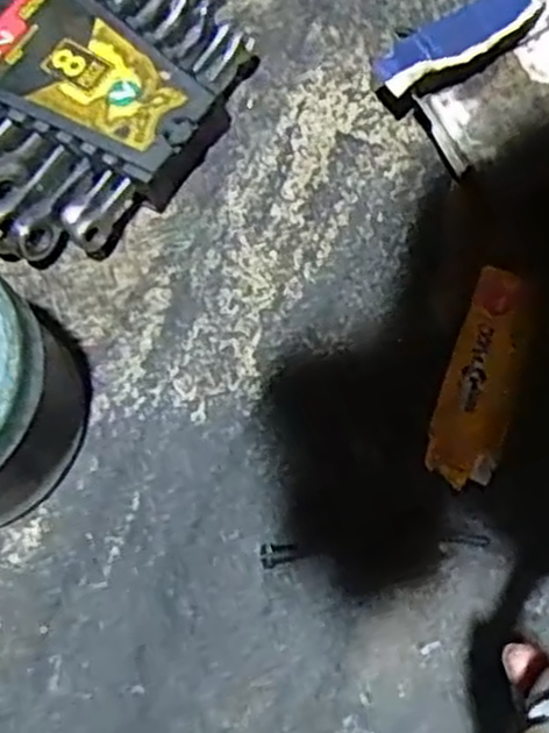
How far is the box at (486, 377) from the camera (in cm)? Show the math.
Endpoints: (517, 273), (451, 487)
True size ≈ 11.7 cm
Size in the image = √((517 - 451)² + (487 - 273)²) = 224 px
Focal length ≈ 880 px
Depth = focal length × true size / size in the image = 880 × 11.7 / 224 = 46.0 cm
